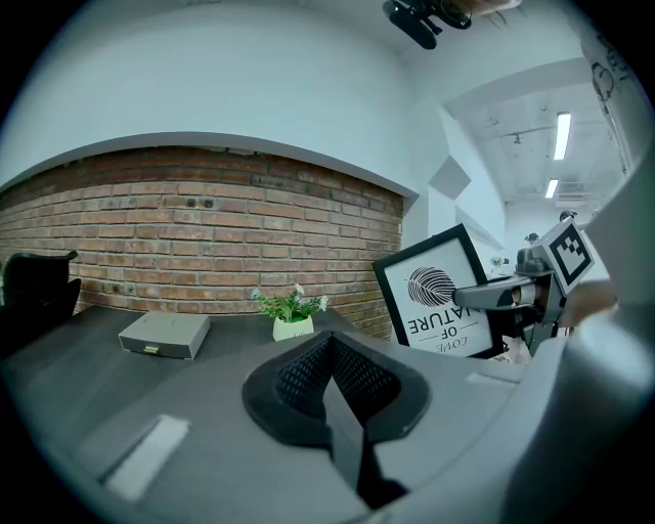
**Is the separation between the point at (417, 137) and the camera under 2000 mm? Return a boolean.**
True

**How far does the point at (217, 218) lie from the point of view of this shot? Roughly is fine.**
504 mm

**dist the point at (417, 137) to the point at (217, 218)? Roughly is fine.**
1244 mm

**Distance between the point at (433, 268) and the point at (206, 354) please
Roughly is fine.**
539 mm

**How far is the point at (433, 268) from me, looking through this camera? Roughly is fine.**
198 mm

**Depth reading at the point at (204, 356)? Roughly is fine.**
293 mm

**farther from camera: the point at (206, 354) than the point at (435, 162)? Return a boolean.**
False

